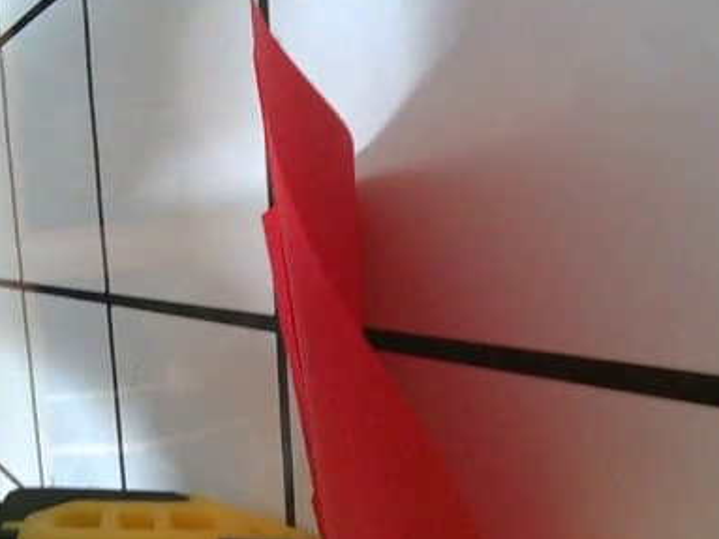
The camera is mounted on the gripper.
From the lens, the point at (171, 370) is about 8 inches away.
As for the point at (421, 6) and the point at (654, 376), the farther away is the point at (421, 6).
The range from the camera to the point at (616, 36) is 4 inches.
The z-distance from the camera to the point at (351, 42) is 5 inches.
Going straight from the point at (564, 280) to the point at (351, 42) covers 2 inches.
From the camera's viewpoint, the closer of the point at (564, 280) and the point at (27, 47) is the point at (564, 280).
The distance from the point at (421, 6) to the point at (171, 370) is 5 inches.
